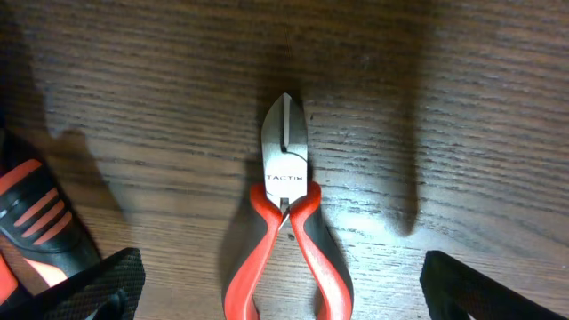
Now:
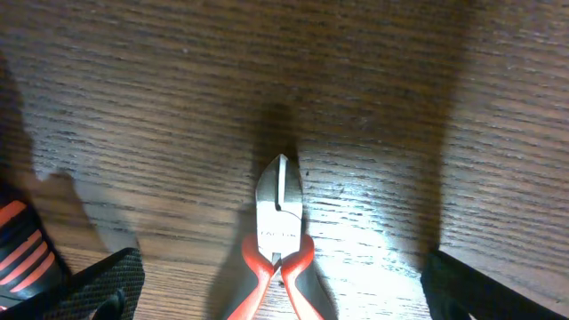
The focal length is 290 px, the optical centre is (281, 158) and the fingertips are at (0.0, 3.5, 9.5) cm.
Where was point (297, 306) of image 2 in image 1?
[308, 254]
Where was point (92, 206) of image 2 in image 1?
[104, 163]
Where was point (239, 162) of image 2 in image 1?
[244, 109]
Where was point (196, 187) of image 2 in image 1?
[203, 137]
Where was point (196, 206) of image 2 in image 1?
[204, 158]
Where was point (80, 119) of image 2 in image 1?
[88, 71]
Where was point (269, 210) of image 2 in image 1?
[275, 152]
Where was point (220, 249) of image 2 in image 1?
[230, 202]
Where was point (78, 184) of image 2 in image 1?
[90, 140]
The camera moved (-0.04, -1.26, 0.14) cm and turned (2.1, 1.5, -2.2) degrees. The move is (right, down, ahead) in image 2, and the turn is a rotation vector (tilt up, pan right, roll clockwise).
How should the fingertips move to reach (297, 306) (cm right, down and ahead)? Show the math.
In image 1: (308, 254)
Lens distortion: small
Corrected for the turn = (308, 254) rotated by (-2.1, -1.5, 2.2) degrees = (297, 267)
Disparity in y = 267 − 306 = -39 px
Pixels from centre = 267 − 158 = 109 px
Depth = (focal length × move down − pixels from centre × move ahead) ÷ disparity = (290 × (-1.26) − 109 × 0.14) ÷ (-39) = (-365.4 − 15.26) ÷ (-39) = -380.66 ÷ (-39) = 9.8 cm
Right of the camera = (x − centre x) × depth ÷ focal length = (297 − 281) × 9.8 ÷ 290 = 0.5 cm
Down from the camera = (y − centre y) × depth ÷ focal length = (306 − 158) × 9.8 ÷ 290 = 5.0 cm
Offset = (right, down, depth) − fingertips = (0.5, 5.0, 9.8) − (0.0, 3.5, 9.5) = (0.5, 1.5, 0.3) cm
Is that point where the fingertips would close? maybe
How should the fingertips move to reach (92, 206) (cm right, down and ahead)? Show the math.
In image 1: (104, 163)
Lens distortion: small
Corrected for the turn = (104, 163) rotated by (-2.1, -1.5, 2.2) degrees = (93, 167)
Disparity in y = 167 − 206 = -39 px
Pixels from centre = 167 − 158 = 9 px
Depth = (focal length × move down − pixels from centre × move ahead) ÷ disparity = (290 × (-1.26) − 9 × 0.14) ÷ (-39) = (-365.4 − 1.26) ÷ (-39) = -366.66 ÷ (-39) = 9.4 cm
Right of the camera = (x − centre x) × depth ÷ focal length = (92 − 281) × 9.4 ÷ 290 = -6.1 cm
Down from the camera = (y − centre y) × depth ÷ focal length = (206 − 158) × 9.4 ÷ 290 = 1.6 cm
Offset = (right, down, depth) − fingertips = (-6.1, 1.6, 9.4) − (0.0, 3.5, 9.5) = (-6.1, -1.9, -0.1) cm
Is that point where the fingertips would close? no
